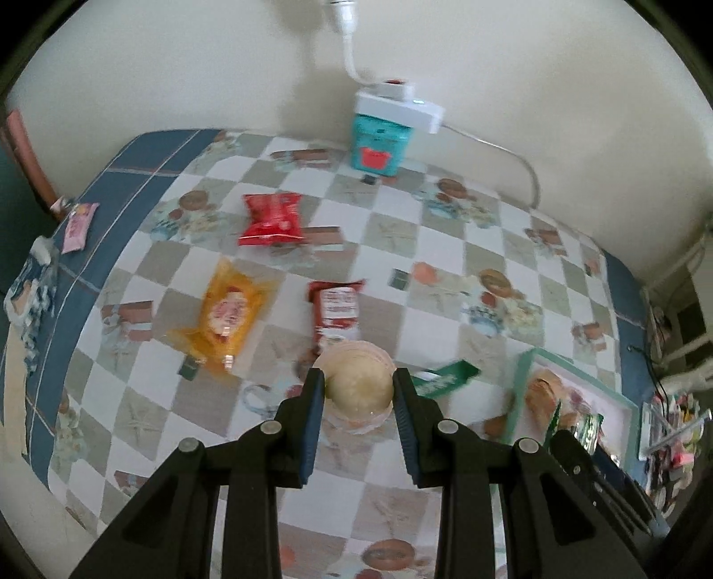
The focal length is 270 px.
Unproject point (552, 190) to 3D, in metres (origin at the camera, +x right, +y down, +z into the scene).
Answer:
(0.355, -0.209, 0.366)

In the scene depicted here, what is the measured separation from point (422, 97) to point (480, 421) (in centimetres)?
42.5

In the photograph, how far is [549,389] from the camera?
8.83 inches

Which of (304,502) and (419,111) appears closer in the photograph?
(304,502)

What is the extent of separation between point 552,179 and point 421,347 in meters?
0.390

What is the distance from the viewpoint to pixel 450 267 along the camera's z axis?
31.9 centimetres

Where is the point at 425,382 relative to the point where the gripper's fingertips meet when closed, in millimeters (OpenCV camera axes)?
(59, 28, 85)

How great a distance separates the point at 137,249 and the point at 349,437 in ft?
1.143

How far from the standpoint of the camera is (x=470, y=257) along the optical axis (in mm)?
331

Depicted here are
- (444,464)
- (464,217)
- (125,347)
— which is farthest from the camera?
(464,217)

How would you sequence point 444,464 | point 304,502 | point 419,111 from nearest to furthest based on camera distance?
1. point 444,464
2. point 304,502
3. point 419,111

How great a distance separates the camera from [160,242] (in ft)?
0.931

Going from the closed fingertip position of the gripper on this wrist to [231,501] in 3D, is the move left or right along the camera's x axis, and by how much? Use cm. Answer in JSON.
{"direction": "left", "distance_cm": 2.7}

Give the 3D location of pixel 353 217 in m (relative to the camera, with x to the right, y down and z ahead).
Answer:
(-0.002, -0.112, 0.333)

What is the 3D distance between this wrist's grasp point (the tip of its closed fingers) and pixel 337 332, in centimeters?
11.3

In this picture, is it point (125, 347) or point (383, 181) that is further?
point (383, 181)

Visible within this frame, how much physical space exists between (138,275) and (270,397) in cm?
22.9

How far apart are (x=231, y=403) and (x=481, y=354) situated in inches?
10.25

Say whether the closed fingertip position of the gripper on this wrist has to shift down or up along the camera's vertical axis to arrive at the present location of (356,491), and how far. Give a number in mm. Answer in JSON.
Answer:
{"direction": "down", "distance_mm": 131}

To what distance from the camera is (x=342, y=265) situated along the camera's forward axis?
0.301 meters

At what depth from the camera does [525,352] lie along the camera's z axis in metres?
0.269

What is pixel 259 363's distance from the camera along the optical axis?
245 millimetres

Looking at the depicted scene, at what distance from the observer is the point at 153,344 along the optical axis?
23.2cm

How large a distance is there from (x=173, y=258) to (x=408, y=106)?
13.73 inches

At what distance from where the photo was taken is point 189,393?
22.0 cm

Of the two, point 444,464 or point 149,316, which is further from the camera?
point 149,316

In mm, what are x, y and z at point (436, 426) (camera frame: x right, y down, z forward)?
(24, 36, 74)
